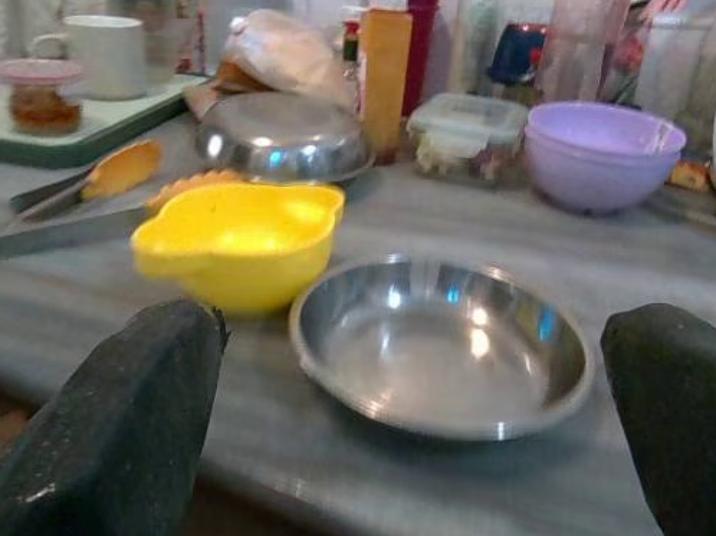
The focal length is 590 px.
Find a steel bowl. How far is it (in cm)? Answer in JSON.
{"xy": [434, 348], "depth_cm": 34.5}
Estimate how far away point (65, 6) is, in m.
0.949
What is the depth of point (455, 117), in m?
0.612
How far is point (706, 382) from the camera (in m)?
0.072
